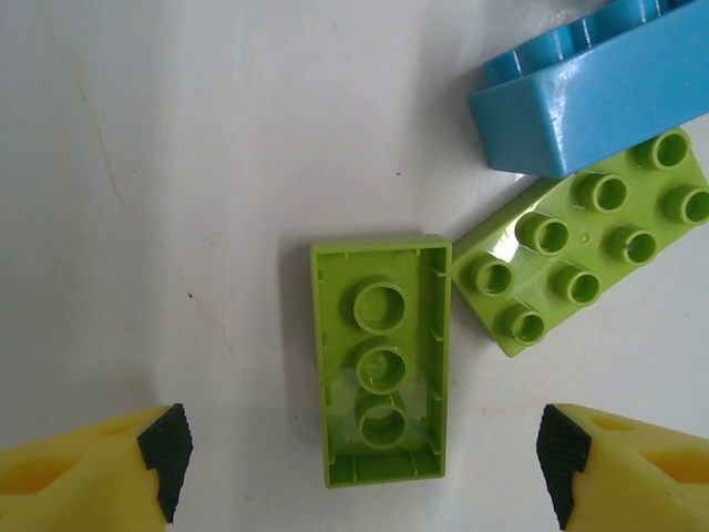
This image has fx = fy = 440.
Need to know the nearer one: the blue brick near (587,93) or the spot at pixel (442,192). the blue brick near (587,93)
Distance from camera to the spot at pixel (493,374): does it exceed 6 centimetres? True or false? true
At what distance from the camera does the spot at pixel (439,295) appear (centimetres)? approximately 10.3 centimetres
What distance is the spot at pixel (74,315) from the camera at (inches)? approximately 4.2 inches
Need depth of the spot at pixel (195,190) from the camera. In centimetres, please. approximately 10.3 centimetres
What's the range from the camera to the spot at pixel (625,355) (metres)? approximately 0.127 metres
